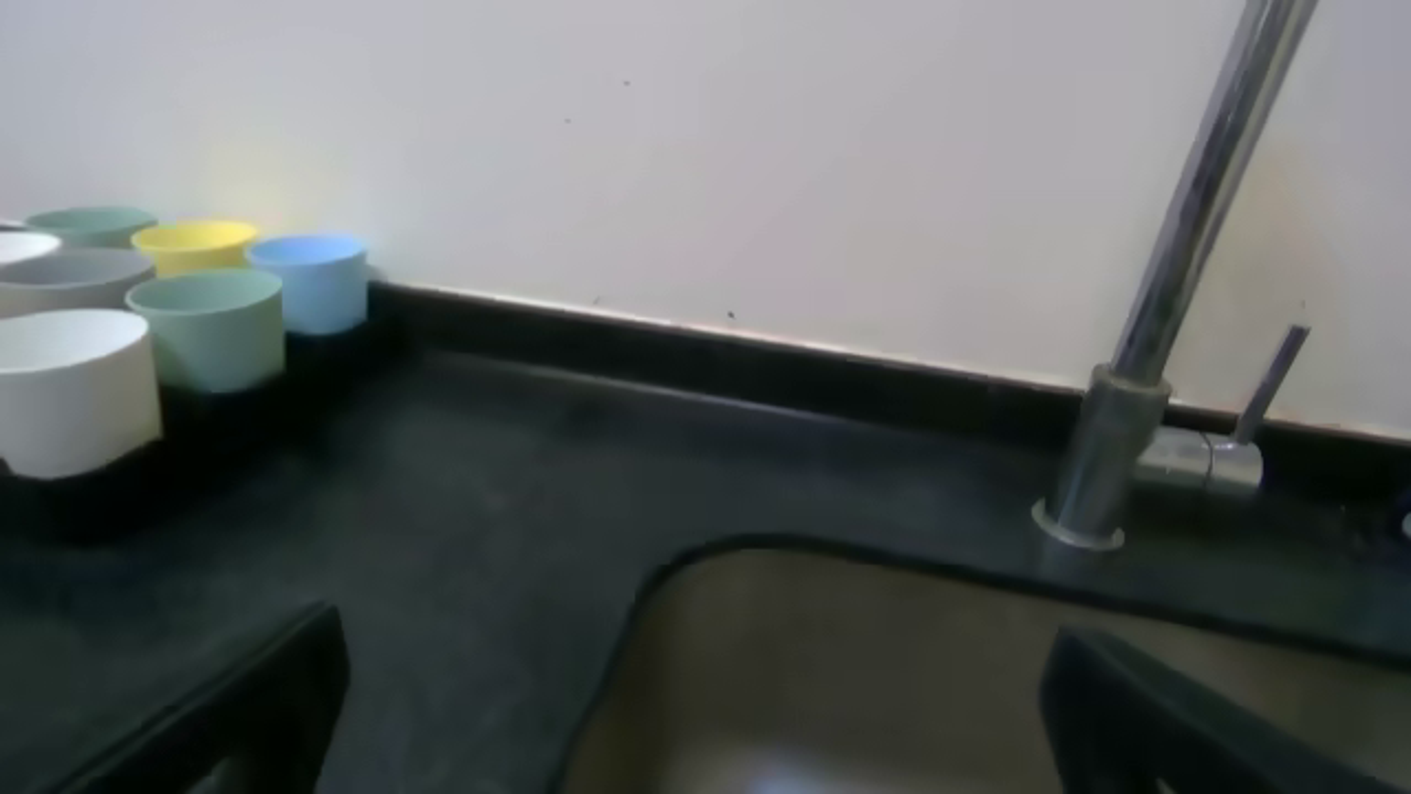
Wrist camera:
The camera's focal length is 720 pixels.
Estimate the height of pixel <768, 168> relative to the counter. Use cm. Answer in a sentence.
Relative to the counter, the height of pixel <768, 168> is 15.6 cm.
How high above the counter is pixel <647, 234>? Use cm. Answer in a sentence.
Relative to the counter, the height of pixel <647, 234> is 10.4 cm.
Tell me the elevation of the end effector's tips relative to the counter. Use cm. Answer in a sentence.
The tool tip's height over the counter is 16.4 cm.
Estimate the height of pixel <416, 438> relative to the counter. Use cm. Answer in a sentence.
Pixel <416, 438> is 0.0 cm above the counter.
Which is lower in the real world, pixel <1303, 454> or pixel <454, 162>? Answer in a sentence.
Of pixel <1303, 454> and pixel <454, 162>, pixel <1303, 454> is lower.
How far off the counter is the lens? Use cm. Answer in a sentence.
The camera is 23.8 cm above the counter.
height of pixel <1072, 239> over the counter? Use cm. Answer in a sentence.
Measured up from the counter, pixel <1072, 239> is at 13.6 cm.
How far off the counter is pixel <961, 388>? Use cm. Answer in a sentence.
Relative to the counter, the height of pixel <961, 388> is 3.6 cm.
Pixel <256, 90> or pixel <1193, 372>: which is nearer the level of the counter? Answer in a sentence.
Of pixel <256, 90> and pixel <1193, 372>, pixel <1193, 372> is lower.
